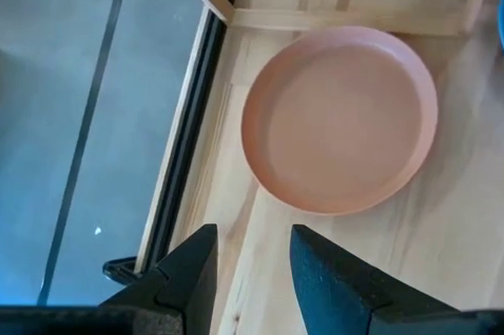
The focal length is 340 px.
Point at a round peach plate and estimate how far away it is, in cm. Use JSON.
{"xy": [341, 109], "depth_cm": 34.5}
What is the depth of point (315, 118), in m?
0.356
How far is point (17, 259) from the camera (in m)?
2.036
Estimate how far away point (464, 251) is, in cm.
28.4
